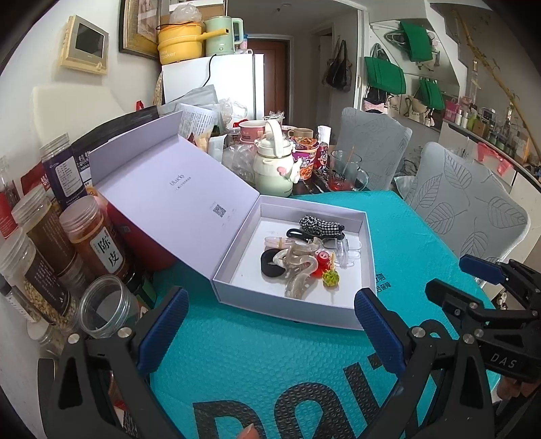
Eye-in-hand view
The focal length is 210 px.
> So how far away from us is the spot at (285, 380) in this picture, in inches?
In camera coordinates, the spot at (285, 380) has a depth of 8.1 in.
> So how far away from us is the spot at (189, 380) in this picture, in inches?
In camera coordinates, the spot at (189, 380) has a depth of 7.8 in.
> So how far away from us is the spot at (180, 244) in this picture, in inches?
In camera coordinates, the spot at (180, 244) has a depth of 10.1 in.
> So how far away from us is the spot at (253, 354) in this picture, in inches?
In camera coordinates, the spot at (253, 354) has a depth of 9.3 in.
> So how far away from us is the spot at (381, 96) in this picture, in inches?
In camera coordinates, the spot at (381, 96) has a depth of 58.2 in.
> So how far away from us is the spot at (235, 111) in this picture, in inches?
In camera coordinates, the spot at (235, 111) has a depth of 27.4 in.
